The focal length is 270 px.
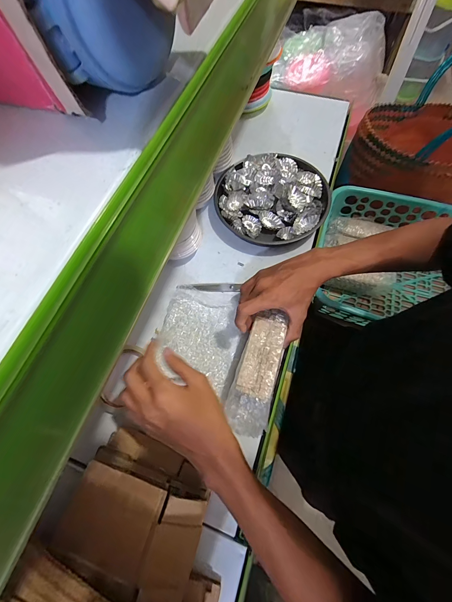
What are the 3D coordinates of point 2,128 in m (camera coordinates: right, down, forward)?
(-0.096, -0.075, 0.110)

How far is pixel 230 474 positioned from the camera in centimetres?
29.0

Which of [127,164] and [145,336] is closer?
[127,164]

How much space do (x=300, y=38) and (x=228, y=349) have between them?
0.988m

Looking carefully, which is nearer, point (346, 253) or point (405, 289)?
point (346, 253)

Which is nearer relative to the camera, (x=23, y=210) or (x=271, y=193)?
(x=23, y=210)

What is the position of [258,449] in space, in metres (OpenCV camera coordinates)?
(0.046, 0.198, 0.388)

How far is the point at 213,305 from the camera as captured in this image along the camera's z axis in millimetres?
455

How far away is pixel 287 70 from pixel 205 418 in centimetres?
94.9

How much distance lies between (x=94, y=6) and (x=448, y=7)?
6.711 feet

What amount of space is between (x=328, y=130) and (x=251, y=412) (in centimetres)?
60.4

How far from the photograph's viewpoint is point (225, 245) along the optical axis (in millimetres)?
493

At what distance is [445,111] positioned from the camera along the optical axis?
63.5 centimetres

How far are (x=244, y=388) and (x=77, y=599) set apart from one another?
22.4 cm

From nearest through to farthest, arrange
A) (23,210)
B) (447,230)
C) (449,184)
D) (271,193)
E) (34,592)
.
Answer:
(23,210), (34,592), (447,230), (271,193), (449,184)

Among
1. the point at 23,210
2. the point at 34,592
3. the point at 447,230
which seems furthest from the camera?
the point at 447,230

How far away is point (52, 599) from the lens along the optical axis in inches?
9.82

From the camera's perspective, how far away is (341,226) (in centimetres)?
65.4

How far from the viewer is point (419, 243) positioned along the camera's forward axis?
367 millimetres

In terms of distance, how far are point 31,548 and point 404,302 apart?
2.491 ft

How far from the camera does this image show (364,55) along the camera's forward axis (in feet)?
2.217

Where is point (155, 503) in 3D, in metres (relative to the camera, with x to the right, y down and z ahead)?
(-0.072, 0.208, 0.307)

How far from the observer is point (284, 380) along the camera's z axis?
54.4 centimetres
